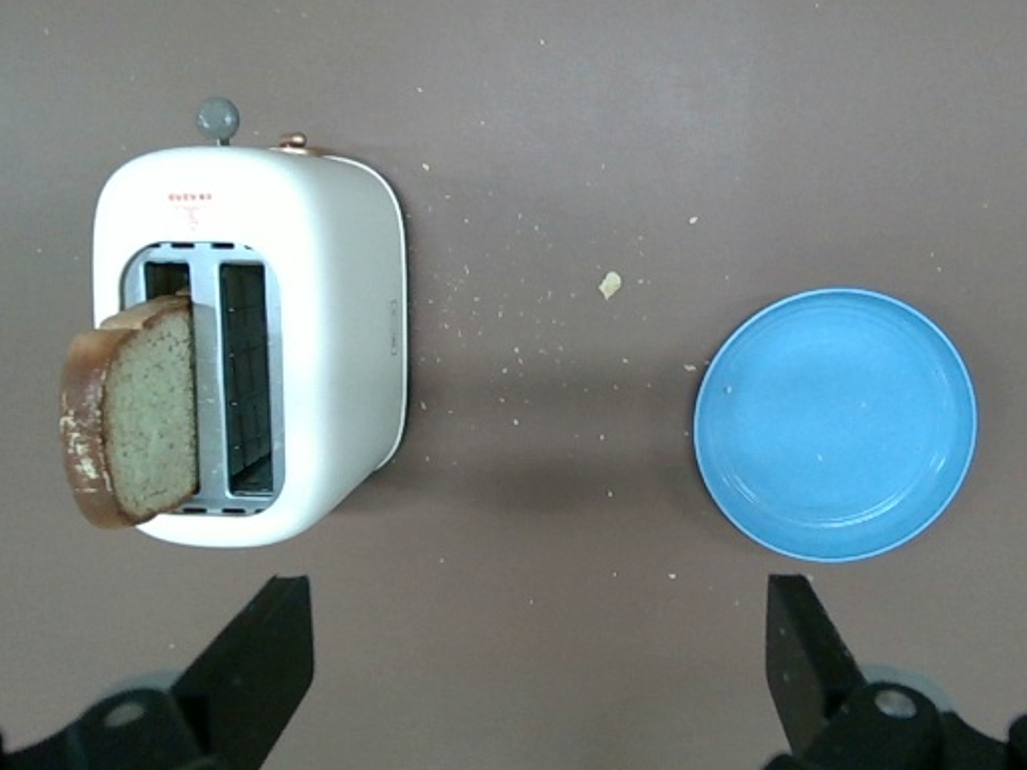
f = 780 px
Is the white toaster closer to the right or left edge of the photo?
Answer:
left
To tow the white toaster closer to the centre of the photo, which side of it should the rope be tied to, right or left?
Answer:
right
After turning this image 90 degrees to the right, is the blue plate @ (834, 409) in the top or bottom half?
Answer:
bottom
